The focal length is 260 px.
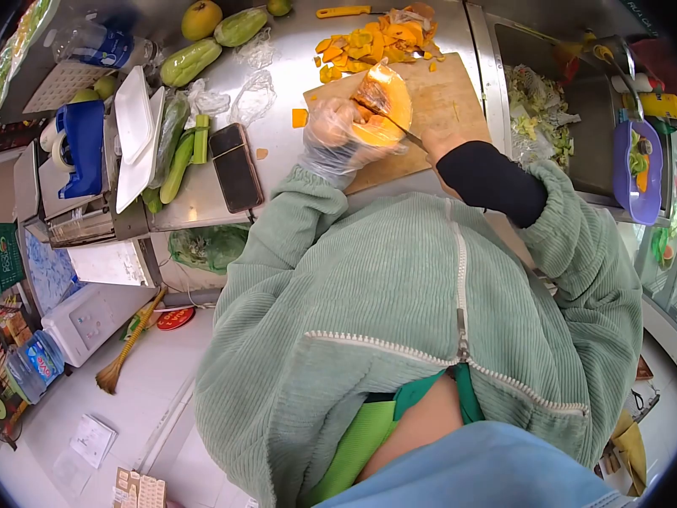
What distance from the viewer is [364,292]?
0.21 metres

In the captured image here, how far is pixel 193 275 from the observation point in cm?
155.1

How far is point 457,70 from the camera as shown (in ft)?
1.13

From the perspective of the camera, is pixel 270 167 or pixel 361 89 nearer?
pixel 361 89

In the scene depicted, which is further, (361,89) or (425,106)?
(425,106)

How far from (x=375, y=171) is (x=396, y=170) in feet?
0.12

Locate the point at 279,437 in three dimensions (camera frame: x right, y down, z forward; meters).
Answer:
(-0.028, 0.089, 0.101)

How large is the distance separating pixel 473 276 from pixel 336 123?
235mm

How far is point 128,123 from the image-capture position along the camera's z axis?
34.0cm

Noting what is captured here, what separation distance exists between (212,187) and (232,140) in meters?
0.14

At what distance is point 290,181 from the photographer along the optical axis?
35.9 cm

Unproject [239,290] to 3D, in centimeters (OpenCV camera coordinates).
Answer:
(-12.5, 4.6, 31.3)

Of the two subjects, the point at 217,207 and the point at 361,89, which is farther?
the point at 217,207

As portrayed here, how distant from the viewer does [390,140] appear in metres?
0.32

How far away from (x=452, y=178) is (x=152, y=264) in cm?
65.8

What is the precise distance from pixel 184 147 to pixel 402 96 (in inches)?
15.74

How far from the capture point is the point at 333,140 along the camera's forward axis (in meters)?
0.30

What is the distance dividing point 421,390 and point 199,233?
4.392 feet

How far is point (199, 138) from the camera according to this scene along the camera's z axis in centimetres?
40.8

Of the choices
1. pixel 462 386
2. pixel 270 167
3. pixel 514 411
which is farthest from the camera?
pixel 270 167

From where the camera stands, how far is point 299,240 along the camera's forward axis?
363 mm

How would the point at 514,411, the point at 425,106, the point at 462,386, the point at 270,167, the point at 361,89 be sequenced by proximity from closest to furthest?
the point at 514,411, the point at 462,386, the point at 361,89, the point at 425,106, the point at 270,167

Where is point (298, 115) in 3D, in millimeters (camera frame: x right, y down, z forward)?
(-69, -243, 405)
